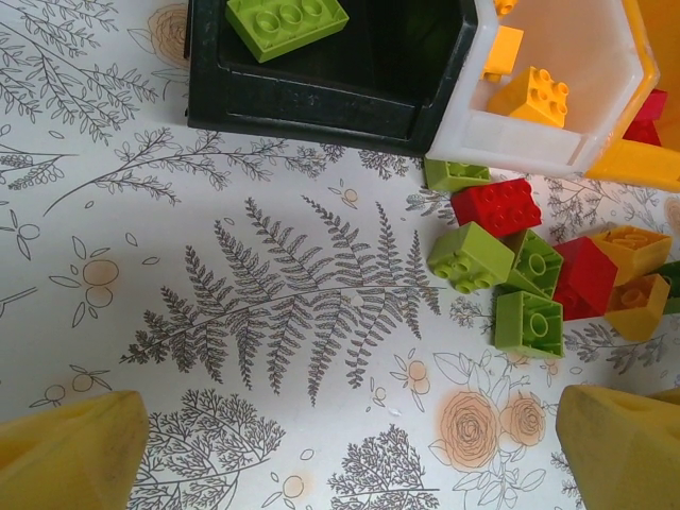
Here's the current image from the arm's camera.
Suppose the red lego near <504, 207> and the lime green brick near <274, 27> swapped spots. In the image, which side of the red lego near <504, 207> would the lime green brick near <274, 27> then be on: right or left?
right
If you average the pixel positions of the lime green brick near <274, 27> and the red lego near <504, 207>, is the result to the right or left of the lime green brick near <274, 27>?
right
